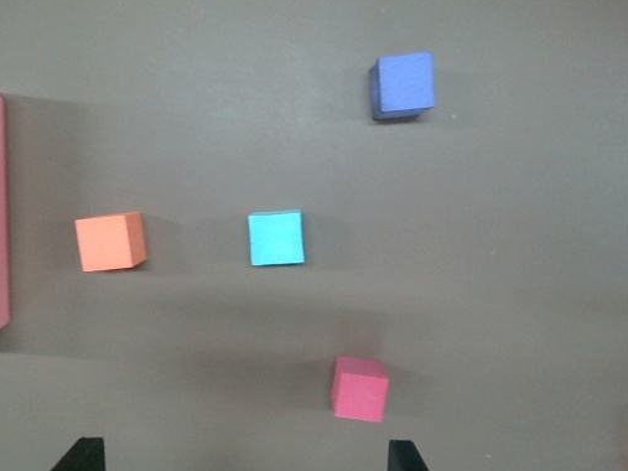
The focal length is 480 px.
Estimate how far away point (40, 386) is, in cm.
66.6
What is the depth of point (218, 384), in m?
0.659
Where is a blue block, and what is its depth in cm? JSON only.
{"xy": [403, 78], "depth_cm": 52.4}
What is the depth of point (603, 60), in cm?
57.1
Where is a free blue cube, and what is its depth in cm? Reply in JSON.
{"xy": [276, 232], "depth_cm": 56.1}
